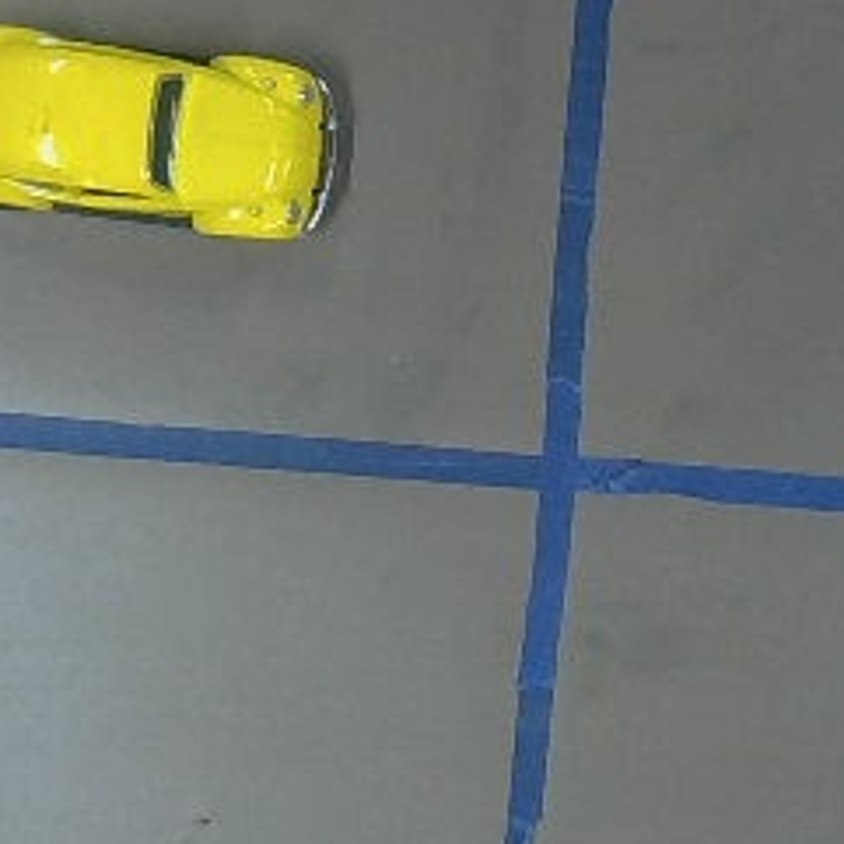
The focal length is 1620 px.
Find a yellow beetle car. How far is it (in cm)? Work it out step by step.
Location: (29, 117)
Edges: (111, 211), (131, 51)
Apparent size = sqrt((131 - 111)^2 + (211 - 51)^2) = 161 px
Real size ≈ 4.2 cm
Depth = focal length * real size / apparent size = 1620 * 4.2 / 161 = 42.3 cm
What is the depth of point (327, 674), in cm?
46.9
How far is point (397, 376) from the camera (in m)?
0.460
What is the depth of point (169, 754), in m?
0.471
